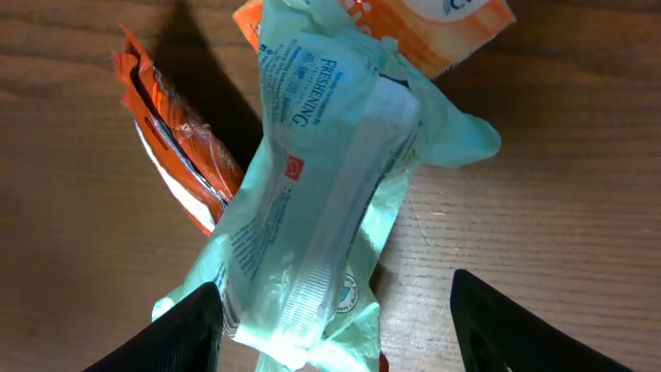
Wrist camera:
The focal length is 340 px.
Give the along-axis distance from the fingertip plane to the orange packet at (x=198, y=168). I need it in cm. 4.8 cm
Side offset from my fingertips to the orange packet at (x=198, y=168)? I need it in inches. left by 2.0 in
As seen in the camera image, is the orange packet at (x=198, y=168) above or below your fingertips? above
